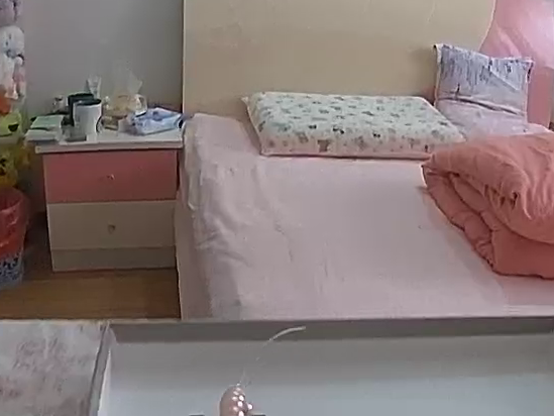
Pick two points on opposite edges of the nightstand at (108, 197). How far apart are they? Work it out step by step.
Actual span ~ 45.5 cm
Endpoints: (107, 131), (111, 267)
Span in pixels = sqrt((111 - 107)**2 + (267 - 131)**2) = 136 px
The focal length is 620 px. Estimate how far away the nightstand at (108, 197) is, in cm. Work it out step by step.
Depth = focal length * actual span / span in pixels = 620 * 45.5 / 136 = 207.4 cm
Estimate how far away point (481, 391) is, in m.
0.38
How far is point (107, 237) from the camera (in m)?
2.02
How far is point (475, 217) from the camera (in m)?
1.36
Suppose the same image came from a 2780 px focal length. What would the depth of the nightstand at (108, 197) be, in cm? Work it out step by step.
Depth = focal length * actual span / span in pixels = 2780 * 45.5 / 136 = 930.1 cm
